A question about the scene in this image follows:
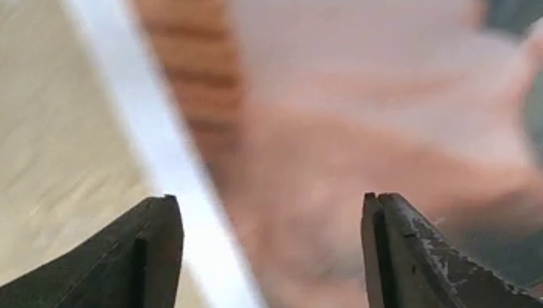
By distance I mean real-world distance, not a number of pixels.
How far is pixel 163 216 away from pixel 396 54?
100mm

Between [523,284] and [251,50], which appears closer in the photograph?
[251,50]

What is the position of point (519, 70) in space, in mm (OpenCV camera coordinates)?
(77, -26, 199)

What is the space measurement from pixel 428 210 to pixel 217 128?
0.242ft

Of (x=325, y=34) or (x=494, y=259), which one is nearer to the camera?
(x=325, y=34)

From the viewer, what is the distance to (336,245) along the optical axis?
223mm

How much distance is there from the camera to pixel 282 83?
0.205m

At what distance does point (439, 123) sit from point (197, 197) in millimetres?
82

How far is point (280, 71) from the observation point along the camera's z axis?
203 mm

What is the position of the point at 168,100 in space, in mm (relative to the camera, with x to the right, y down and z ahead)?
(-32, -17, 209)

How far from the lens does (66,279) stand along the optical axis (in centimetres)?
9.9

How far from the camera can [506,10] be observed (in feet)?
0.631

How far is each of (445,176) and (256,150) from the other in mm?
62

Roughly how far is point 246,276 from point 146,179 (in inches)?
1.87

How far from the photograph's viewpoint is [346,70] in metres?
0.202

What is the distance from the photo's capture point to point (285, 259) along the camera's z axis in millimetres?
226

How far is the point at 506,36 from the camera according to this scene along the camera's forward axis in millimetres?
195

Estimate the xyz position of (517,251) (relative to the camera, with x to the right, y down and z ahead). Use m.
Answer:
(0.083, 0.033, 0.221)

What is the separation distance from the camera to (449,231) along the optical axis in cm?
21.9

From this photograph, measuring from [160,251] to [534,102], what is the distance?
133 millimetres
